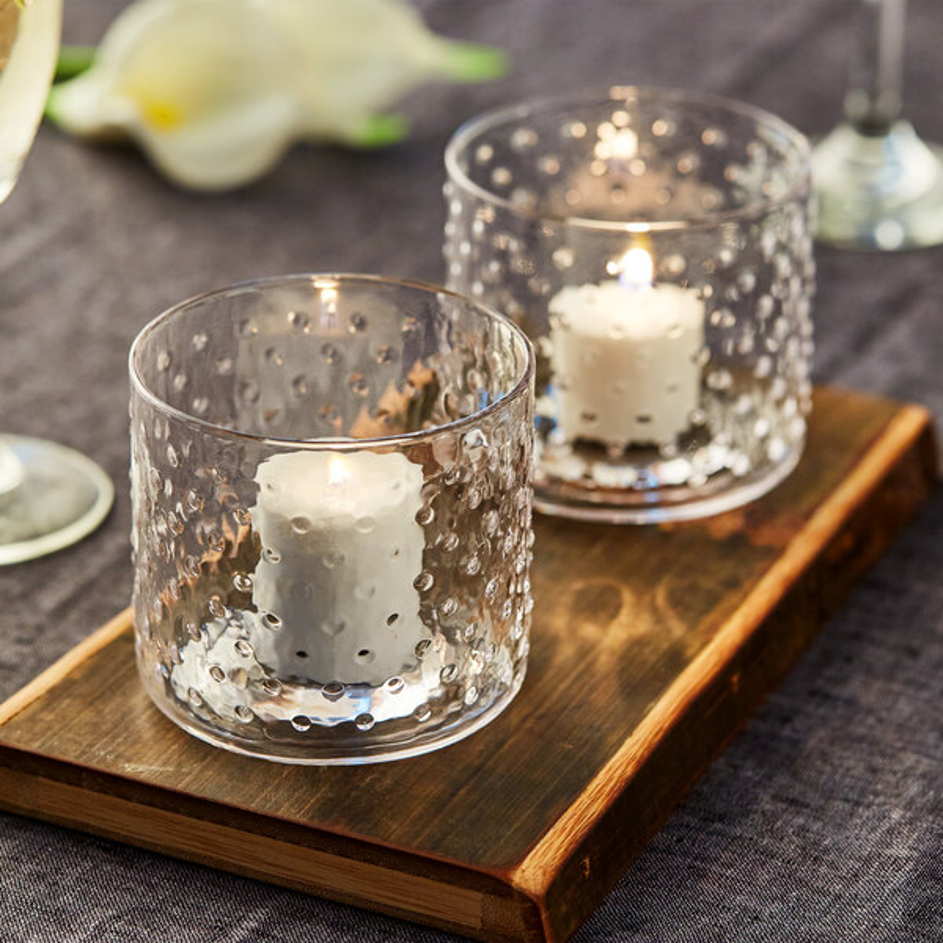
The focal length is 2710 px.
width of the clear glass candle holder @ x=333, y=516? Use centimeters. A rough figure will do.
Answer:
9 cm
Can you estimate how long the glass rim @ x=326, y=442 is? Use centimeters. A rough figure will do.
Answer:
9 cm
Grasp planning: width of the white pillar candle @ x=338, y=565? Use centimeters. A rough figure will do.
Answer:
4 cm
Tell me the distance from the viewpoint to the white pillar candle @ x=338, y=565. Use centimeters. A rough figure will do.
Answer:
61 cm
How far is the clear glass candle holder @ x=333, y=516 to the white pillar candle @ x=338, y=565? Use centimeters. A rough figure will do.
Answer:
1 cm
